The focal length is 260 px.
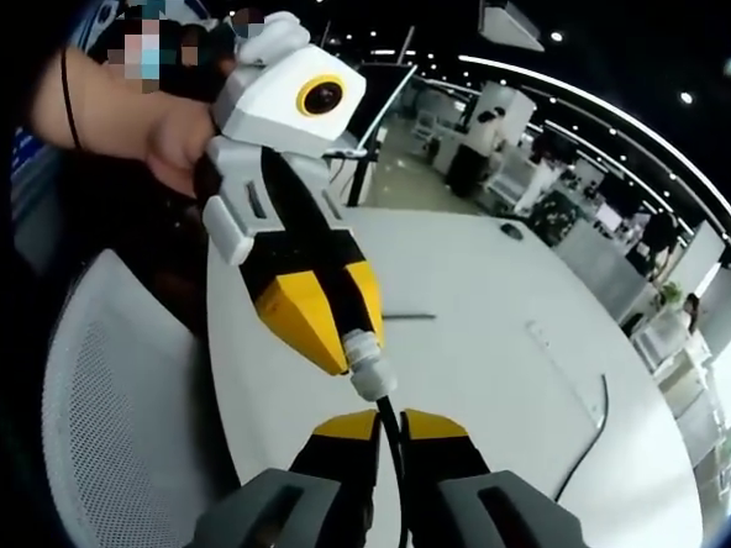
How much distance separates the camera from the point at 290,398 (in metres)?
0.273

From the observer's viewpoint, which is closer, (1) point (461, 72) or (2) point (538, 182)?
(2) point (538, 182)

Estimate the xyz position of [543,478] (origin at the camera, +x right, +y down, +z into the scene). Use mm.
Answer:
(263, 306, 228)

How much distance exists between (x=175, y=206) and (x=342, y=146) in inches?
18.90

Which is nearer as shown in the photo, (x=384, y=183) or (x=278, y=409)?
(x=278, y=409)

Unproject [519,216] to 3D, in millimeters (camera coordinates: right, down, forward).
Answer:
(1575, -611, 2320)

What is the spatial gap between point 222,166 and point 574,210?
2.802 meters

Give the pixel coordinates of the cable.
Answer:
(393,425)

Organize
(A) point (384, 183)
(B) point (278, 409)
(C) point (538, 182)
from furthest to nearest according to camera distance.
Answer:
(A) point (384, 183)
(C) point (538, 182)
(B) point (278, 409)

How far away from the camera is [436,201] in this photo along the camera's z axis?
295.9 centimetres

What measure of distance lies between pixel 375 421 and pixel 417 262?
0.478 metres

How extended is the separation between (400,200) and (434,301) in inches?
95.62

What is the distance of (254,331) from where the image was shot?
328 mm

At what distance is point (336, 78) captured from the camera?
0.375 feet

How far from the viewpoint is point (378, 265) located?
503 millimetres

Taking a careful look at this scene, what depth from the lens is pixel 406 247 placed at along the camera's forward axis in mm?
582

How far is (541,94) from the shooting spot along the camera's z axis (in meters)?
3.357

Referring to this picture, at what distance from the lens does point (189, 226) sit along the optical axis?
63.7 cm
